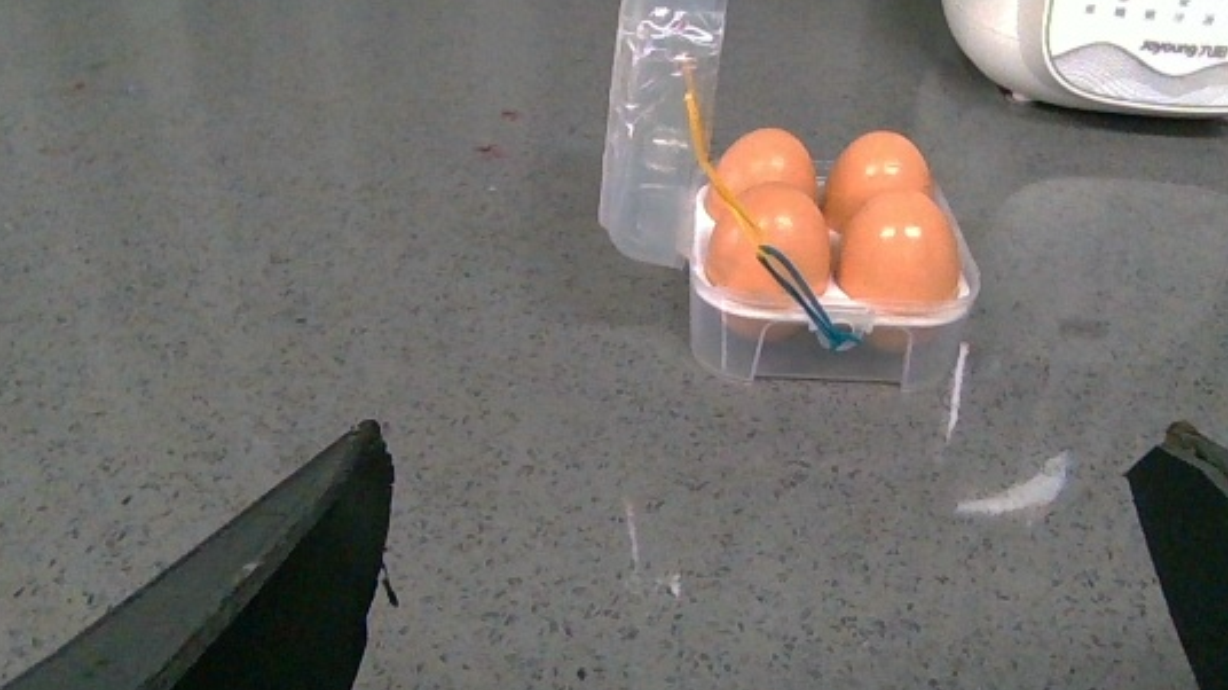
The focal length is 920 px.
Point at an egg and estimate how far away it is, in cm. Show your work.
Position in the image: (883, 159)
Opposite edges: (825, 194), (920, 154)
Span in the image = √((920 − 825)² + (194 − 154)²) = 103 px
Real span ≈ 3.9 cm
Depth = focal length × real span / span in the image = 920 × 3.9 / 103 = 34.8 cm
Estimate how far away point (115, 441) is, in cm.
28.4
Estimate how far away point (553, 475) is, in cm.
28.0
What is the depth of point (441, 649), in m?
0.229
